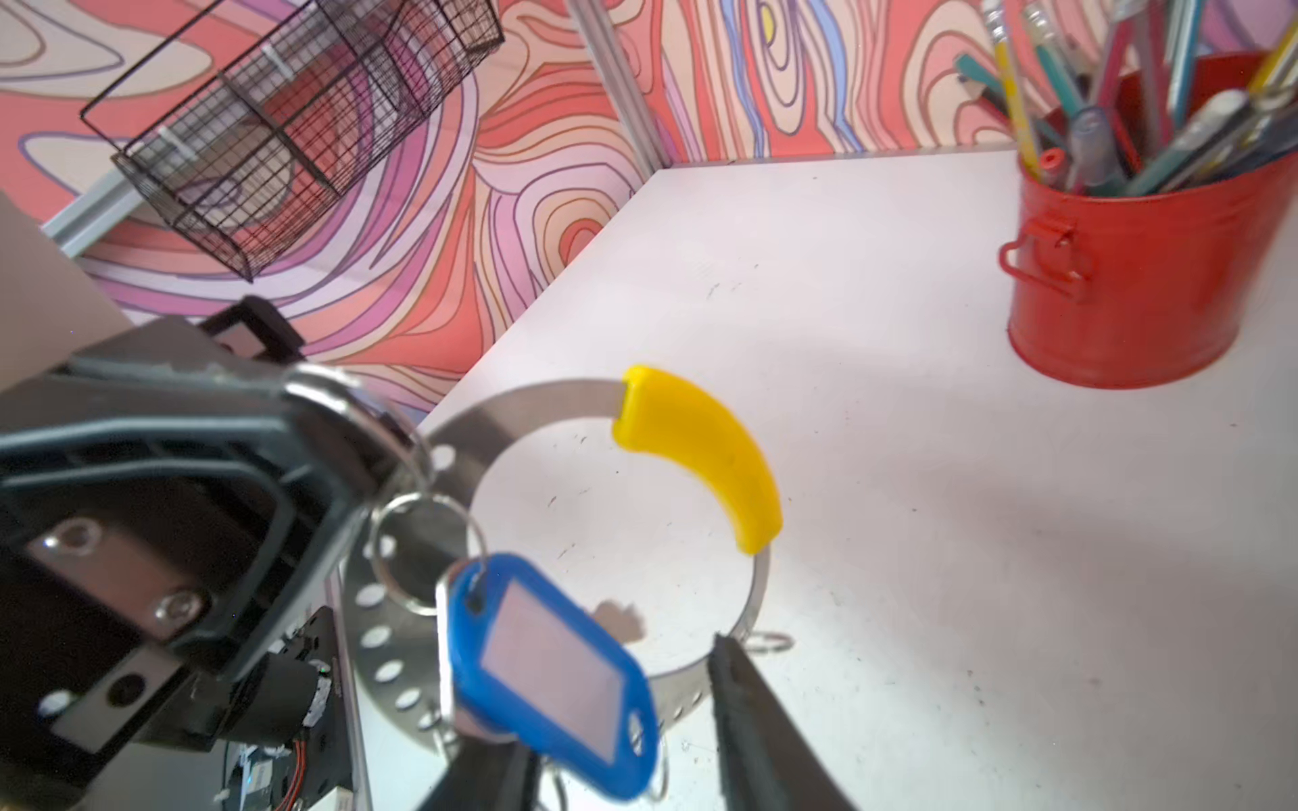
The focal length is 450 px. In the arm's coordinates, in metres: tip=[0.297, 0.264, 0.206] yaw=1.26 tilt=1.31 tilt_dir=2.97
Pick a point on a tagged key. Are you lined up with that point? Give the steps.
Tagged key: pixel (555, 674)
Spot straight below the gripper: (617, 662)
Offset right in the image ≈ 0.003 m
Offset up in the image ≈ -0.010 m
Image right, in the arm's axes = (cos(yaw), sin(yaw)) = (cos(1.26), sin(1.26)) = (0.306, 0.952)
Image up, in the arm's axes = (-sin(yaw), cos(yaw)) = (-0.952, 0.306)
Move = offset right · image right + offset up · image up = 0.003 · (0.306, 0.952) + (-0.010) · (-0.952, 0.306) = (0.010, 0.000) m
Goal = tip + move = (0.297, 0.264) + (0.010, 0.000) = (0.307, 0.264) m
Distance to move = √(0.010² + 0.000²) = 0.010 m
Lined up (within 0.02 m)? 0.010 < 0.02, so yes
